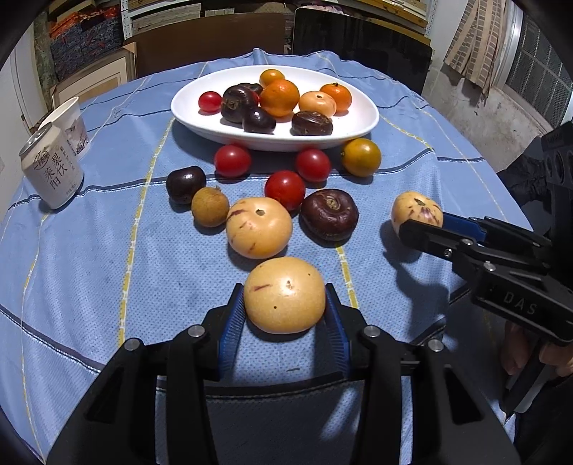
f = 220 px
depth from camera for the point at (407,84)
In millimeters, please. The estimated depth of the point at (407,84) from the camera is 1168 mm.
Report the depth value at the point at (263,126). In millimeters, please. Along the camera's viewing axis, the point at (263,126) is 189 mm out.
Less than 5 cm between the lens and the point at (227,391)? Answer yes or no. no
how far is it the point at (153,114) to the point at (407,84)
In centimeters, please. Measured point to point, the point at (153,114) and the point at (407,84) are 174.6 cm apart.
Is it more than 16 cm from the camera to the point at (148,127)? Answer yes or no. yes
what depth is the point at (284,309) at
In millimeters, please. Measured from the camera, the point at (284,309) is 95 mm away.
